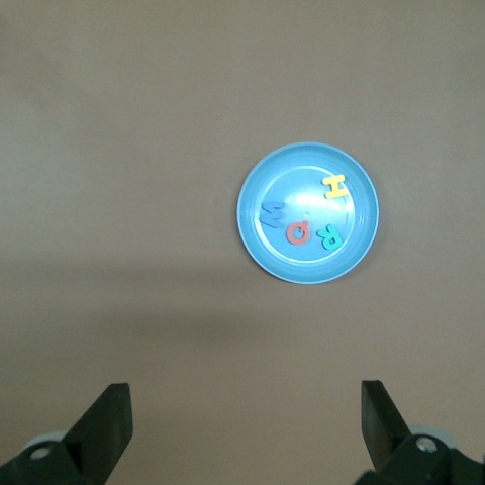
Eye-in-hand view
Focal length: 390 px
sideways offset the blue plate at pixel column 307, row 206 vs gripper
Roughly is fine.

Right by 0.06 meters

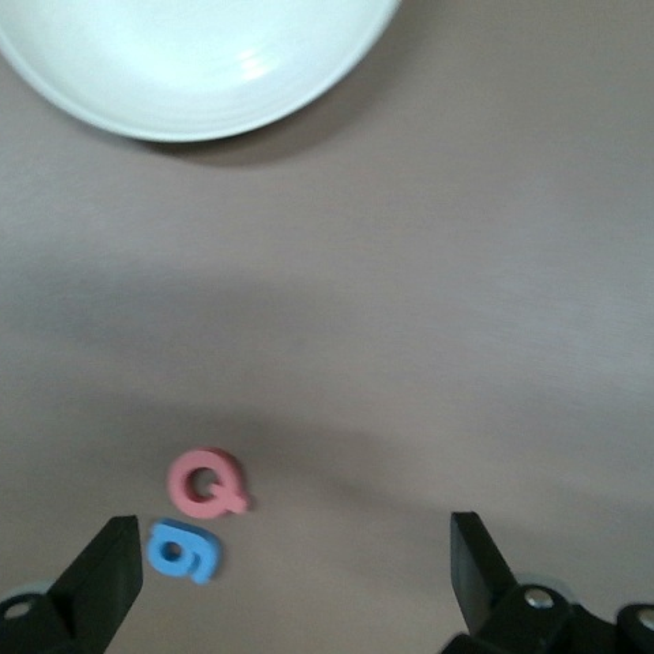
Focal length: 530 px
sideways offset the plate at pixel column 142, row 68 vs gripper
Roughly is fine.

Left by 0.08 meters

